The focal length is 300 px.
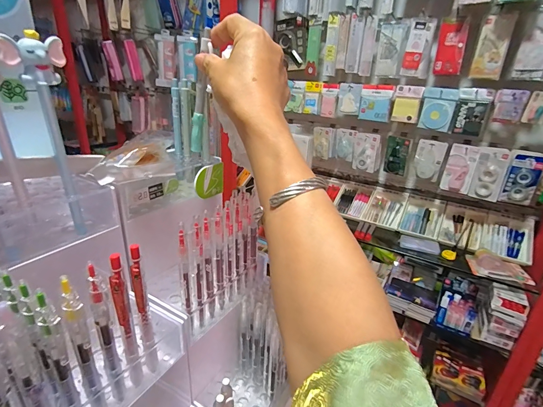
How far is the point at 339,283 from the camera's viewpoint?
0.172m

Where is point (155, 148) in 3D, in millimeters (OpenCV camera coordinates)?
(-140, -66, 363)

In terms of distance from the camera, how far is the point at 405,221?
119.1 cm

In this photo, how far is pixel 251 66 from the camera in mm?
250

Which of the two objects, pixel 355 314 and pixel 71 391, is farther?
pixel 71 391

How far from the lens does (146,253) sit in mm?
337

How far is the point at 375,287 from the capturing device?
17.6 centimetres

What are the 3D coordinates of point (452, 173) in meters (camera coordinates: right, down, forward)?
(0.607, -0.102, 1.016)

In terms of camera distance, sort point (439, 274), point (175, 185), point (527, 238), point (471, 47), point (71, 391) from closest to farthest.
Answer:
point (71, 391), point (175, 185), point (471, 47), point (527, 238), point (439, 274)

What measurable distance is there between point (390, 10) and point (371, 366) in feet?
3.838

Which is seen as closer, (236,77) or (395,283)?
(236,77)

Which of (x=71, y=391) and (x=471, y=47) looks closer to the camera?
(x=71, y=391)

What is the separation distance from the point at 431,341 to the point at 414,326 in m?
0.155

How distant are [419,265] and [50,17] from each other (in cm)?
238.5

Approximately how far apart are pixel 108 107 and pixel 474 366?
238.9cm

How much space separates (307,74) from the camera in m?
1.174

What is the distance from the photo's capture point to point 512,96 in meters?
0.880

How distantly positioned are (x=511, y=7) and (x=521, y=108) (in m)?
0.278

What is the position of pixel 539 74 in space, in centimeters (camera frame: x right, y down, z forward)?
(73.5, -35.5, 82.7)

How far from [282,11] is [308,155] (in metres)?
0.577

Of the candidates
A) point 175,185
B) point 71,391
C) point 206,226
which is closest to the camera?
point 71,391

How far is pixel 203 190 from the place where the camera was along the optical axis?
37.6cm

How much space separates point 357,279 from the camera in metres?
0.174
